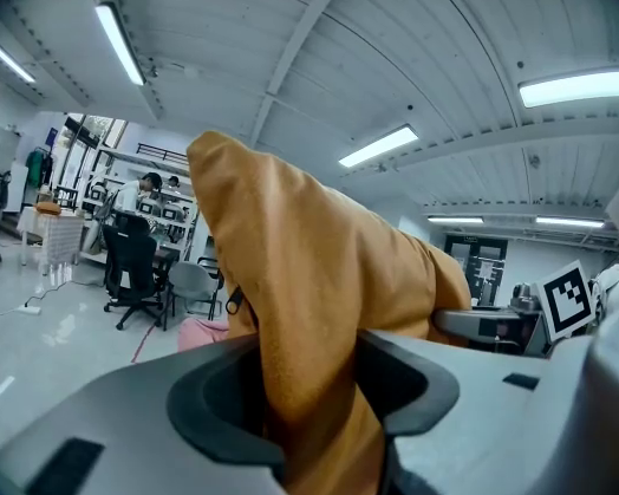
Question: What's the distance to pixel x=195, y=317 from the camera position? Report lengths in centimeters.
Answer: about 184.6 centimeters

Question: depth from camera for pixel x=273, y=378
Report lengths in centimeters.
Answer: about 7.2 centimeters

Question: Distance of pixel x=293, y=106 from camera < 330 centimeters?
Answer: yes

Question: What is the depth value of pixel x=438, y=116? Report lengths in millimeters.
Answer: about 1361 millimeters

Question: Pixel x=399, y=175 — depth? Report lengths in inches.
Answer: about 112.8 inches

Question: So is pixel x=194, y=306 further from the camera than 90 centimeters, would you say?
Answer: yes

